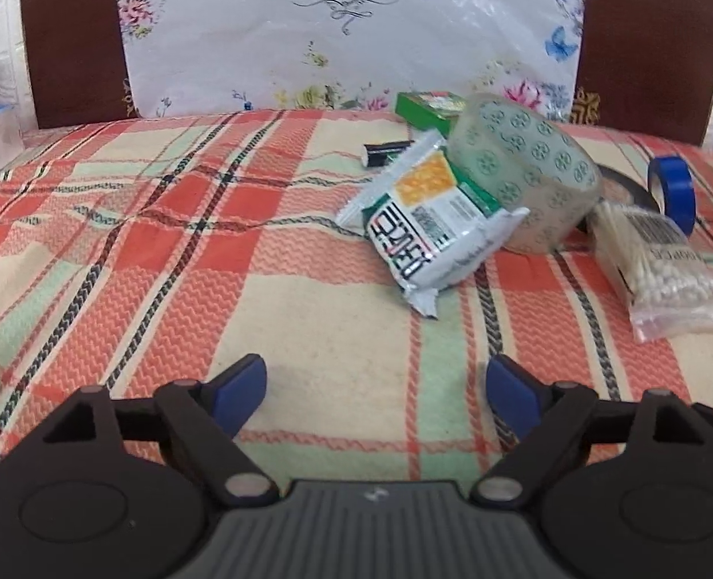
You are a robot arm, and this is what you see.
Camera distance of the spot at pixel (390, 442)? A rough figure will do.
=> 13 cm or so.
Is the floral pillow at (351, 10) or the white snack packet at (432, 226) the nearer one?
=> The white snack packet, I think.
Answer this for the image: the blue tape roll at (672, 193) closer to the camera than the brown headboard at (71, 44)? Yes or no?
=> Yes
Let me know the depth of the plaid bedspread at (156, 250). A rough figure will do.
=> Somewhere near 20 cm.
